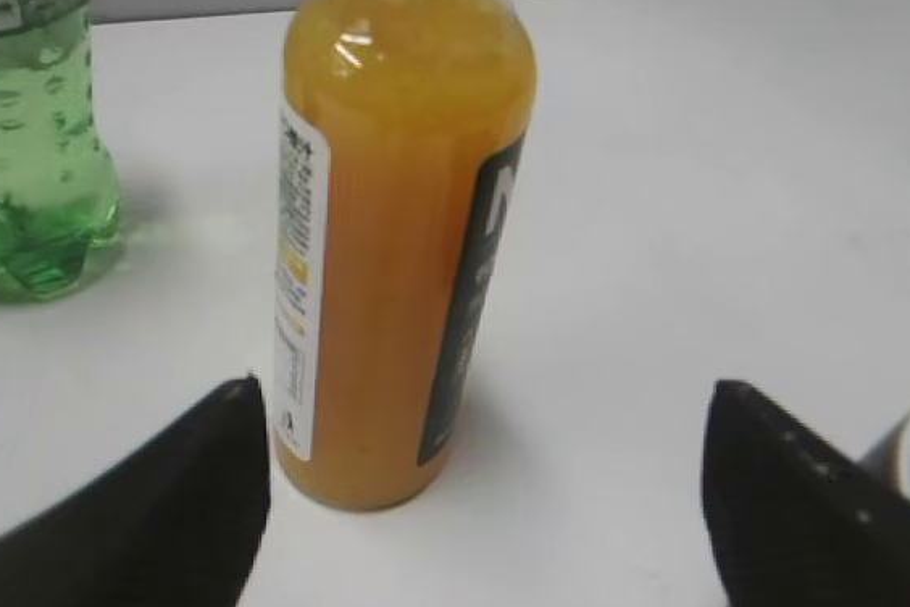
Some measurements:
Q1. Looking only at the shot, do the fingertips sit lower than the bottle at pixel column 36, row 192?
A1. Yep

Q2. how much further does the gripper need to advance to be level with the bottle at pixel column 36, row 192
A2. ~13.7 centimeters

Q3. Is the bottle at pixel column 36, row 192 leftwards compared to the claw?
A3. Yep

